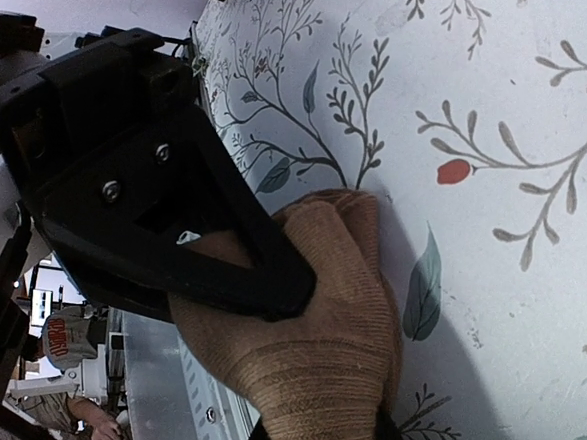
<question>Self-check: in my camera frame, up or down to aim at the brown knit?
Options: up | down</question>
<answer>up</answer>
